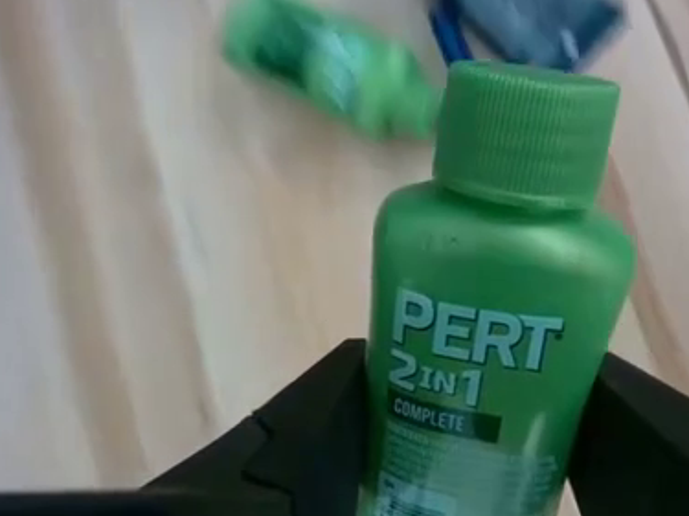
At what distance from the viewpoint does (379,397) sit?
8.7 cm

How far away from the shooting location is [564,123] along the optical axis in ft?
0.230

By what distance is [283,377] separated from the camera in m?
0.254

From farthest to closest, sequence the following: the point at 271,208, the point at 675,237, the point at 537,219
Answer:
the point at 271,208, the point at 675,237, the point at 537,219

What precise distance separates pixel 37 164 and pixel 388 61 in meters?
0.192

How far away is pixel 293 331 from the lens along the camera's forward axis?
0.835 ft

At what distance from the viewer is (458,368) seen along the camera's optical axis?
0.077 metres

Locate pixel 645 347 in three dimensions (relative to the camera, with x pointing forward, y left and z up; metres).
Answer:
(0.201, -0.107, -0.032)

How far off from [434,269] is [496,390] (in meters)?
0.018

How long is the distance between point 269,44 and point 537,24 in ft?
0.338

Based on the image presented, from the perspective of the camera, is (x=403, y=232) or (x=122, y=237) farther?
(x=122, y=237)

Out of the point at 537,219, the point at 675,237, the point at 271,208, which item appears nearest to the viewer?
the point at 537,219

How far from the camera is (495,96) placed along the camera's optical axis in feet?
0.234

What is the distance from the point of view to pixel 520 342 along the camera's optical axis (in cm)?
7.4

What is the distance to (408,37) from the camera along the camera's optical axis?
24.6 centimetres

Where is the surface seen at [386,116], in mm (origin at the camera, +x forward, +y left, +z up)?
(228, -17, 54)

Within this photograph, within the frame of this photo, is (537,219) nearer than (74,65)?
Yes

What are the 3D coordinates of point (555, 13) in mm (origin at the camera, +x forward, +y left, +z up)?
(215, -78, 90)

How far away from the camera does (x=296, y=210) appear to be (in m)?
0.259

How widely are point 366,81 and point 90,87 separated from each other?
15.5cm

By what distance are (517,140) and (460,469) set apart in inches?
1.77

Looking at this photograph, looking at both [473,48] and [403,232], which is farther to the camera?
[473,48]

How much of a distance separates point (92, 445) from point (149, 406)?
36mm
